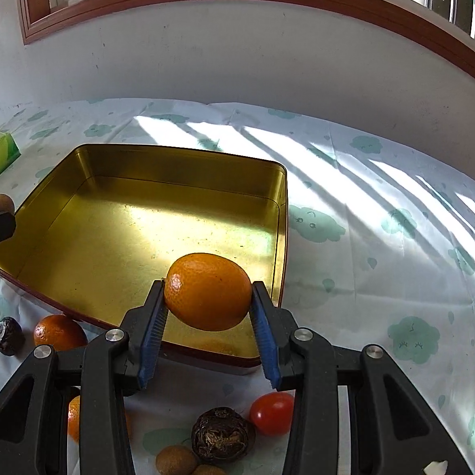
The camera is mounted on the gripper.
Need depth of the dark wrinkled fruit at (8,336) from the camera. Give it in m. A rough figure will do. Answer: Roughly 0.13 m.
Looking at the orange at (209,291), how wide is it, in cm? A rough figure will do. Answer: Roughly 4 cm.
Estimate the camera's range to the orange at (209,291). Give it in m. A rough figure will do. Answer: Roughly 0.10 m.
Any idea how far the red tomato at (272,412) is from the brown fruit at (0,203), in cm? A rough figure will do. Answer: Roughly 22 cm.
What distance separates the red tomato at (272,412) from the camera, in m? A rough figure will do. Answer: Roughly 0.11 m.
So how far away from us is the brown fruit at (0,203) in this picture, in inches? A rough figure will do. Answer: Roughly 5 in.
